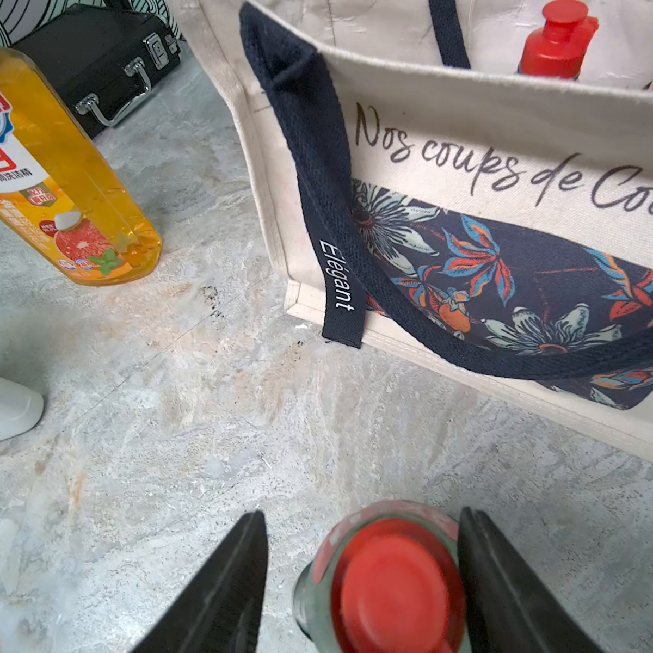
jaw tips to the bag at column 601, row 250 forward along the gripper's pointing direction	11cm.
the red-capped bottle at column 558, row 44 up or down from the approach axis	Up.
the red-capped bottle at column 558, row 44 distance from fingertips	23cm.
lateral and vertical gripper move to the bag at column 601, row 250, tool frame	Right 11cm, up 4cm.
